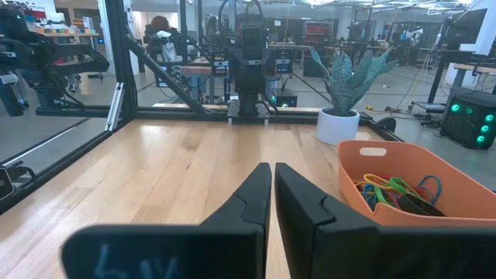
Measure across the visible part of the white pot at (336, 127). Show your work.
Actual span ≈ 9.5 cm
Edge pixels: (317, 125), (357, 128)
Apparent span = sqrt((357 - 317)^2 + (128 - 125)^2) = 40 px
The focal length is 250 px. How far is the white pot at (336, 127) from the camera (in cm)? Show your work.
Depth = focal length * actual span / apparent span = 250 * 9.5 / 40 = 59.4 cm
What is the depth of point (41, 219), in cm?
34.3
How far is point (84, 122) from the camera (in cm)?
74.3
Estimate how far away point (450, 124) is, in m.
3.101
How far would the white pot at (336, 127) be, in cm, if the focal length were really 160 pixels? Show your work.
Depth = focal length * actual span / apparent span = 160 * 9.5 / 40 = 38.0 cm
